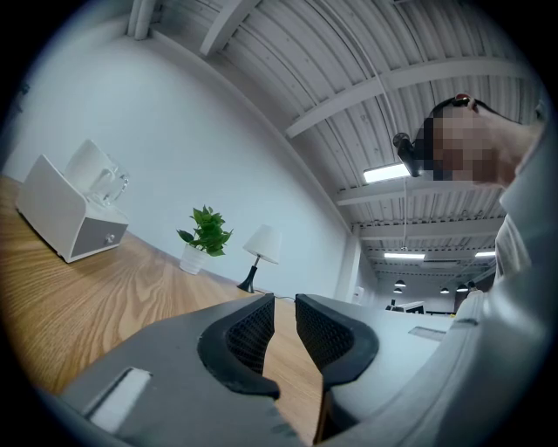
What's the z-distance of point (357,250) from the camera? 2.97 m
From where the camera stands, is point (390,142) or point (351,244) closer? Point (390,142)
Is the distance from the camera to point (340,255) greater than the distance to point (357,135)? Answer yes or no. Yes
How far from the camera would you say point (358,168) is? 2.07 m
How far is point (300,215) from where the picture was taken? 1.99 m
